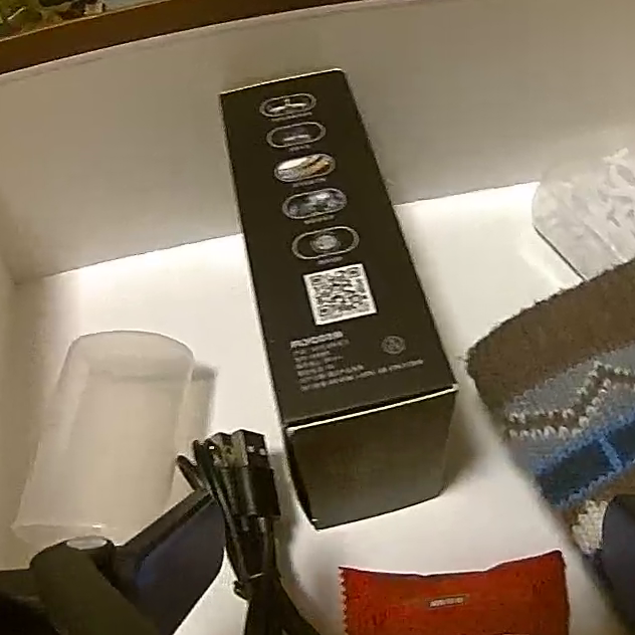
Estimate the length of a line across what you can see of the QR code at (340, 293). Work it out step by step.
True size ≈ 1.6 cm
Edge pixels: (309, 301), (369, 287)
Size in pixels = √((369 − 309)² + (301 − 287)²) = 62 px
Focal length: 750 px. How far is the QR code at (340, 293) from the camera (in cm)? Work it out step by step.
Distance = focal length × true size ÷ size in pixels = 750 × 1.6 ÷ 62 = 19.4 cm
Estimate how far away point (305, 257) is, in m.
0.20
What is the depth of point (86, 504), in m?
0.23
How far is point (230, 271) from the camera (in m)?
0.29
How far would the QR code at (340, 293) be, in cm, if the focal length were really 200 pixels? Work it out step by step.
Distance = focal length × true size ÷ size in pixels = 200 × 1.6 ÷ 62 = 5.2 cm
